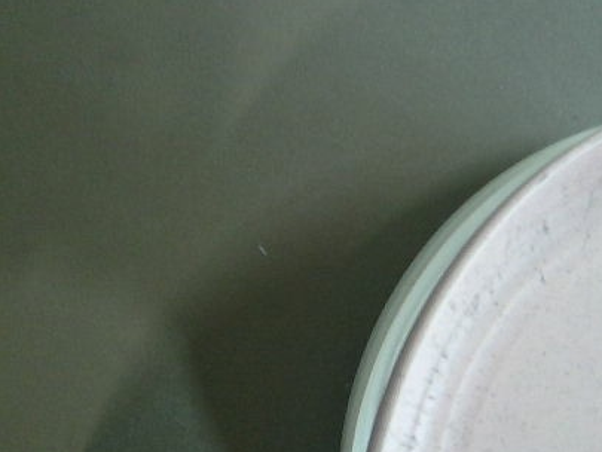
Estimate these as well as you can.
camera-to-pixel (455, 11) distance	22 centimeters.
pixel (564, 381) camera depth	21 centimeters.
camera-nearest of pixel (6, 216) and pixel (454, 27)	Pixel (6, 216).
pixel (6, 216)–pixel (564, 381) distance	17 centimeters.
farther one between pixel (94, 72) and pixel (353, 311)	Pixel (353, 311).
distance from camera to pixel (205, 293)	21 centimeters.
